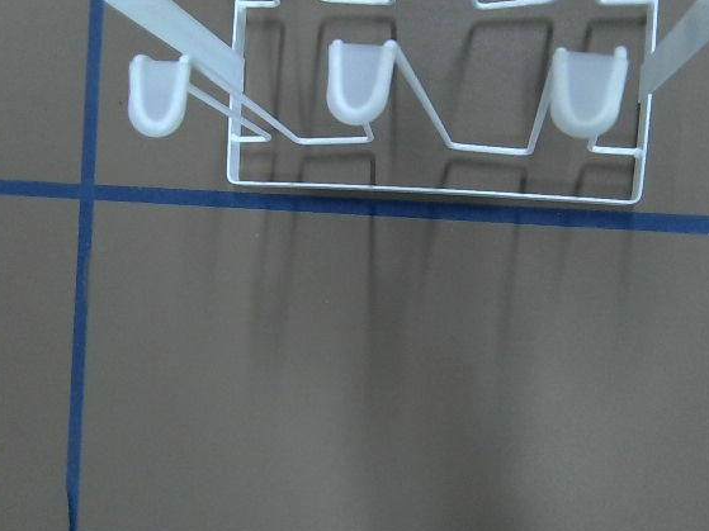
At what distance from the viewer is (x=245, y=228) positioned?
1.170ft

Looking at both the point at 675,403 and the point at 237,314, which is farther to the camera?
the point at 237,314

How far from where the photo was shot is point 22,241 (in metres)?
0.391

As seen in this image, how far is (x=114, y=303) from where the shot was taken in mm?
378

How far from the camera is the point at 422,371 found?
0.337 m

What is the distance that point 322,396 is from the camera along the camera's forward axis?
13.79 inches

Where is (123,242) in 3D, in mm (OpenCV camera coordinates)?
(-146, -14, 375)

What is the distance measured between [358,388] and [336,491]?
2.50 inches

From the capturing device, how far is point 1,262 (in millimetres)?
395

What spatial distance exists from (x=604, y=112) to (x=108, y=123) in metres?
0.312

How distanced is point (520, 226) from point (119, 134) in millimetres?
252

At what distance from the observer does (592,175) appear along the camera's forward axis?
1.022 ft

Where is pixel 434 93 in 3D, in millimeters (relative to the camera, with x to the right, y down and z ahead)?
(45, -97, 327)

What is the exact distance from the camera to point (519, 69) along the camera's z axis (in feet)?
1.041

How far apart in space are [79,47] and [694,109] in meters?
0.365

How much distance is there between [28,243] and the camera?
0.390m

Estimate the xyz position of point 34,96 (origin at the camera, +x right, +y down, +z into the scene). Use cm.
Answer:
(-20.7, -10.9, 38.5)

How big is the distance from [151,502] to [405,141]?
276 mm

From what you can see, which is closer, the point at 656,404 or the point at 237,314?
the point at 656,404

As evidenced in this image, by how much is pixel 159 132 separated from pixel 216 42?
5.48 inches

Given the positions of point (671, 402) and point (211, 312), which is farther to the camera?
point (211, 312)
